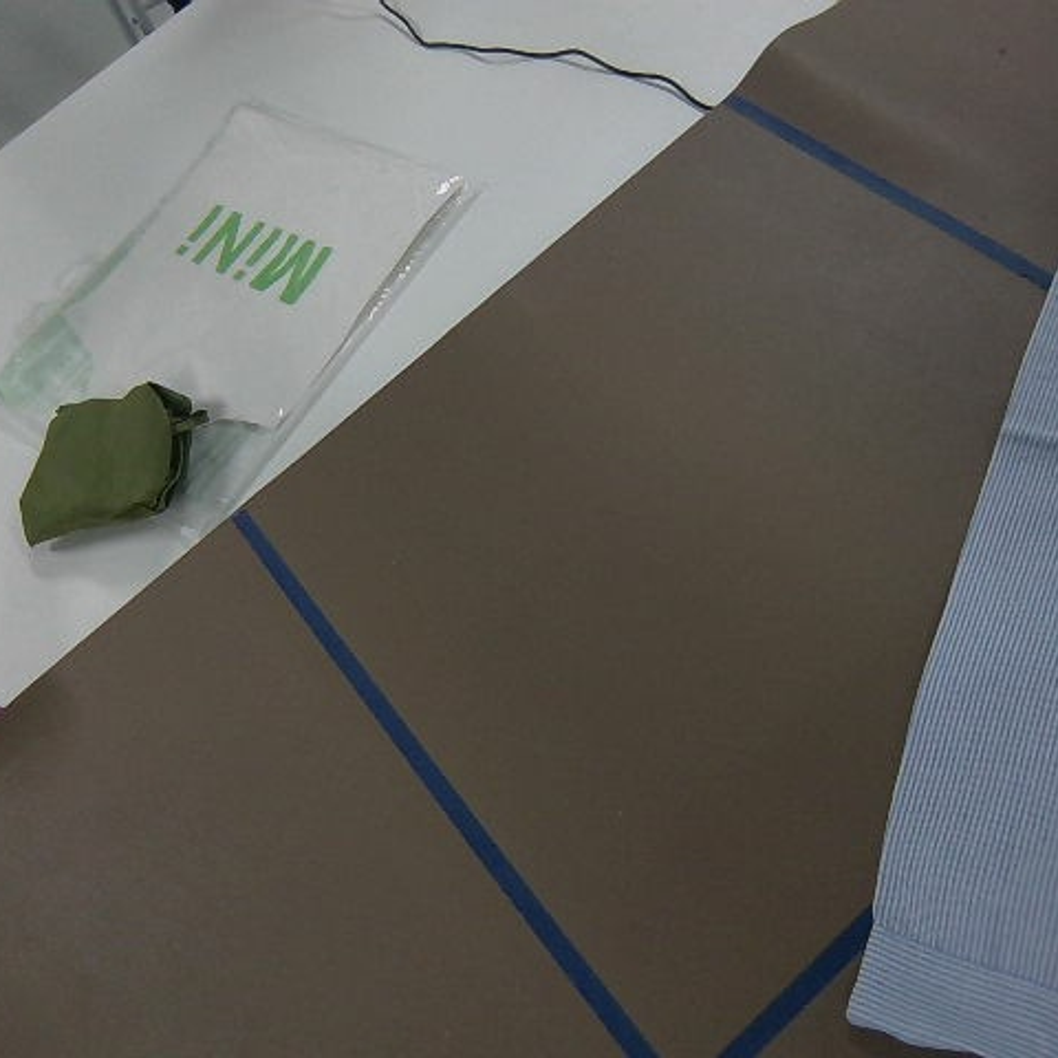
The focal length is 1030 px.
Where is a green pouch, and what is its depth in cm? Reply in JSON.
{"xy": [111, 463], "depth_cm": 73.5}
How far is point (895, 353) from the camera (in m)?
0.54
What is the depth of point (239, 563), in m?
0.59
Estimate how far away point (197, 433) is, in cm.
78.3
